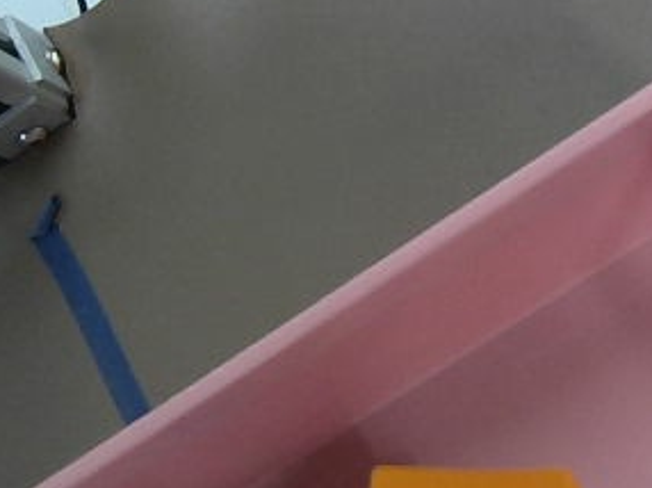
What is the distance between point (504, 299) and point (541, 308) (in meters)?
0.031

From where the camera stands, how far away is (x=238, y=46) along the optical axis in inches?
13.62

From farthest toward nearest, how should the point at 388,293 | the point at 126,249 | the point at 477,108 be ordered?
1. the point at 126,249
2. the point at 477,108
3. the point at 388,293

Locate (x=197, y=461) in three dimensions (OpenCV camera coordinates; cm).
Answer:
(-3.1, 5.3, 26.2)

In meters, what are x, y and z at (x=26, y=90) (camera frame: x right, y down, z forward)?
(-0.093, -0.048, 0.333)

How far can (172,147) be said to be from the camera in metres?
0.348

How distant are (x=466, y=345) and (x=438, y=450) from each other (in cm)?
3.2

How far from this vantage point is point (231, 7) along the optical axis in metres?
0.349

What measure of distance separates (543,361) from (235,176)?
114 mm

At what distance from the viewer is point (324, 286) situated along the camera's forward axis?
32.4 centimetres

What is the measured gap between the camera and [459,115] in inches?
12.59

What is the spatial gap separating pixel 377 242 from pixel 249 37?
0.082m

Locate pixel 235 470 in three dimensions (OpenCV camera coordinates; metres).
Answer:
(-0.025, 0.062, 0.292)

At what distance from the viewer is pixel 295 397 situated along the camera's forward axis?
25.3 cm

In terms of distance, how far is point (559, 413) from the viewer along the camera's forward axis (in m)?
0.294

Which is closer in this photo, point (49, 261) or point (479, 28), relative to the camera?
point (479, 28)

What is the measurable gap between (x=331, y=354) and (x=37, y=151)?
16.7 cm

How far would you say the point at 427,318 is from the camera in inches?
9.91

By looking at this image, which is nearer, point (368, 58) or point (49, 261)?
point (368, 58)

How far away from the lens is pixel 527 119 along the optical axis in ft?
1.027

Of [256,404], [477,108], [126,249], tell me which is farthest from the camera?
[126,249]

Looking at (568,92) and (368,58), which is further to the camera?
(368,58)
